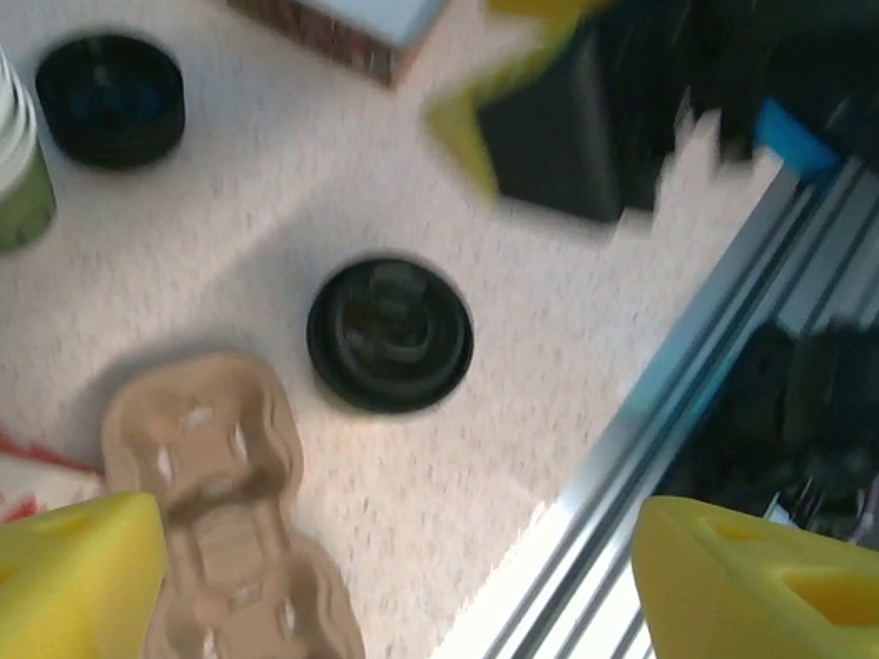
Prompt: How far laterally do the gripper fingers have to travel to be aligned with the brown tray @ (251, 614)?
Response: Left: 8.4 centimeters

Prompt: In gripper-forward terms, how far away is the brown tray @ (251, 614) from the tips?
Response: 18.0 centimeters

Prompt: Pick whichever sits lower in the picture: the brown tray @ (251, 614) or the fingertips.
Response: The brown tray @ (251, 614)

